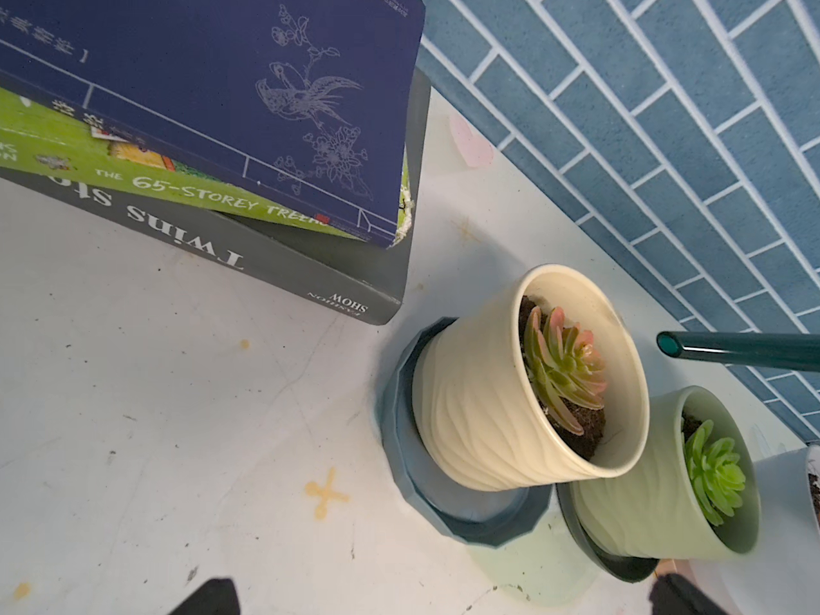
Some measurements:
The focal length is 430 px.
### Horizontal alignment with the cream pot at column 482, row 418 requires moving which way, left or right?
right

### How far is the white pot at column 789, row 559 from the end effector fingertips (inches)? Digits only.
12.3

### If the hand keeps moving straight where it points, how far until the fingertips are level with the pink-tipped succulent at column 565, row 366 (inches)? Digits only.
4.9

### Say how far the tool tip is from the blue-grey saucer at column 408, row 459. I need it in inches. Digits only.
6.1

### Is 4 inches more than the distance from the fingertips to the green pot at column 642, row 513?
no

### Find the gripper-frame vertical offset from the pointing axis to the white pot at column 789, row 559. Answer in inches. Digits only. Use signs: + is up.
-6.5

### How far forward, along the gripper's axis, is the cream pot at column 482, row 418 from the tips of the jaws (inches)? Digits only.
4.2

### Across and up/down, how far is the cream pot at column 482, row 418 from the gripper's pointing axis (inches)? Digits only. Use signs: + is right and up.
0.7, -1.6

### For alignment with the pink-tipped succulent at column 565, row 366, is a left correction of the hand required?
no

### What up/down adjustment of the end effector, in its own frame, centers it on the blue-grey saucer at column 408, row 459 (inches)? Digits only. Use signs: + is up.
-3.2

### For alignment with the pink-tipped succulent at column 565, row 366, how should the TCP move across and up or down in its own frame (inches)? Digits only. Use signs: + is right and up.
2.4, -0.9

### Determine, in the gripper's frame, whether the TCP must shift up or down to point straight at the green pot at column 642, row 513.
down

